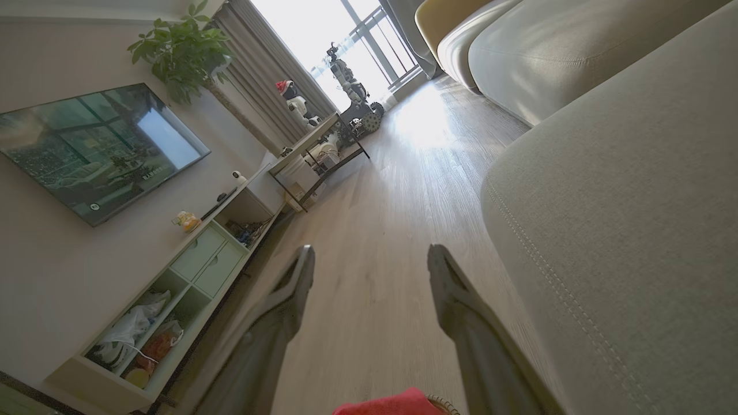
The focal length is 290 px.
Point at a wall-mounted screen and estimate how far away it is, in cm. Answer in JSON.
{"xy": [98, 144], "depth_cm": 183.4}
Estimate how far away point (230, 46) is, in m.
3.375
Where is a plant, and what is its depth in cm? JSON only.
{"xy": [179, 52], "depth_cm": 254.2}
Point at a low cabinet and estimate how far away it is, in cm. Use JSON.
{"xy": [190, 270], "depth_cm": 158.6}
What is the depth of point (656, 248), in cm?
19.2
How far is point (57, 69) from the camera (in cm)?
194.4
